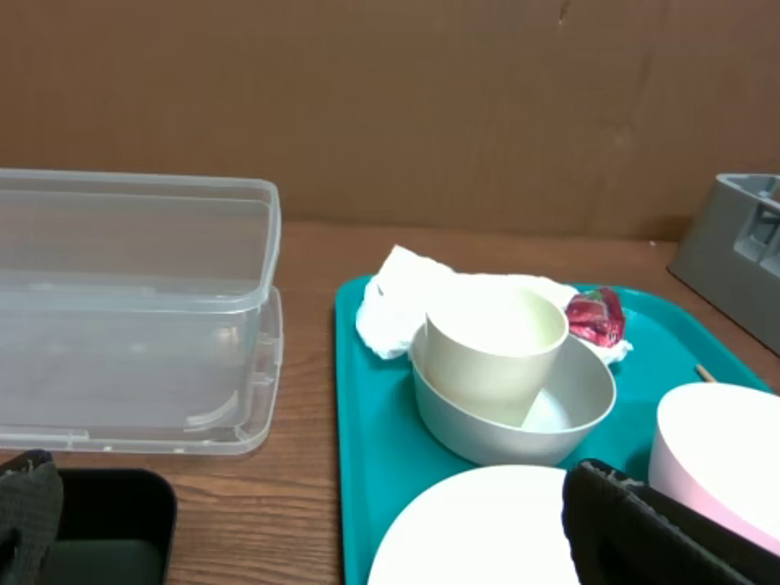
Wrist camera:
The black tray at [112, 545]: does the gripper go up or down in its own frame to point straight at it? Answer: down
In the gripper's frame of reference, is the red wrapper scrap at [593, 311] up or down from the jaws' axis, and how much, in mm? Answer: down by 117 millimeters
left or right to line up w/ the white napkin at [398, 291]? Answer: right
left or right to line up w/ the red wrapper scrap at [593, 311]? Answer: right
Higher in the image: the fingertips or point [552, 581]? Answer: the fingertips
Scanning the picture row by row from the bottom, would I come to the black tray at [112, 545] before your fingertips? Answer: yep
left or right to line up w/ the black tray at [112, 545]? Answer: left
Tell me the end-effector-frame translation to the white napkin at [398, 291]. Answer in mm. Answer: right by 68 millimeters, down by 116 millimeters, forward by 317 millimeters
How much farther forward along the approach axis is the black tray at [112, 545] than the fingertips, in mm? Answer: 101 millimeters
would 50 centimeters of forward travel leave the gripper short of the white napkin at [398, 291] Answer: nope
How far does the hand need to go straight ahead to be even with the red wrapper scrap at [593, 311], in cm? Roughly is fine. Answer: 29 centimeters
